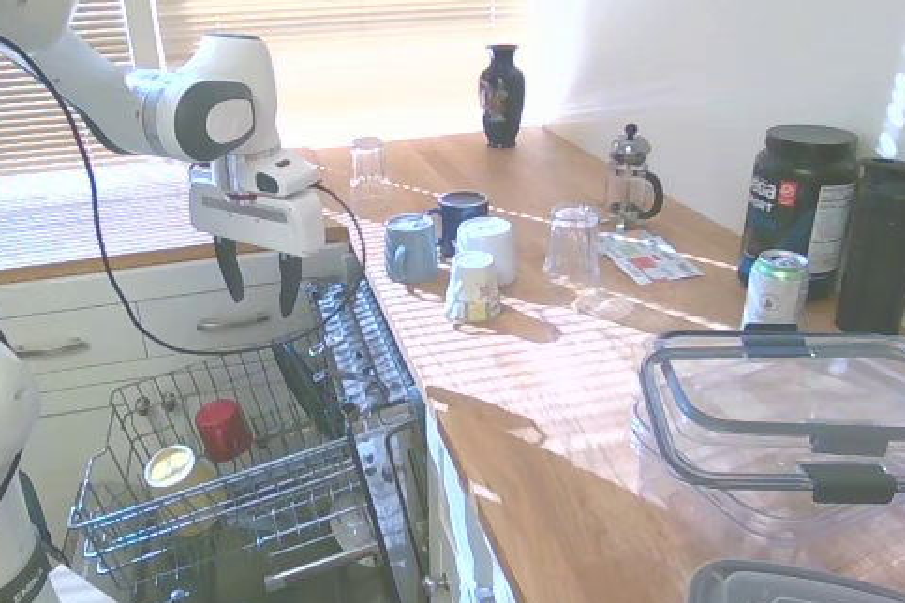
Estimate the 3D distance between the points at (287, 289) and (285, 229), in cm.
8.9
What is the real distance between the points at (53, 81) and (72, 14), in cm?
14.7
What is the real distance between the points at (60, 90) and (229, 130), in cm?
17.3
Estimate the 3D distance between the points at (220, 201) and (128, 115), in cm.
18.2
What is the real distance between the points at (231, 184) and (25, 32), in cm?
31.5
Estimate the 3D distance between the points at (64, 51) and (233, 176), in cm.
22.4
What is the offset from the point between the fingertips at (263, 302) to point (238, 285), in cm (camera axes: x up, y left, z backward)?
2.2, 3.5, -1.3
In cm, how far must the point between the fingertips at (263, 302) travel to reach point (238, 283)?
4.4
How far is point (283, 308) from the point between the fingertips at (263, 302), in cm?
4.8
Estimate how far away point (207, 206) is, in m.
0.94
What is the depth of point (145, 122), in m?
0.77
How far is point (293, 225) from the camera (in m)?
0.87
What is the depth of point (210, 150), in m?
0.77
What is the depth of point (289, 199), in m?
0.85
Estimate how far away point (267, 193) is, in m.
0.86
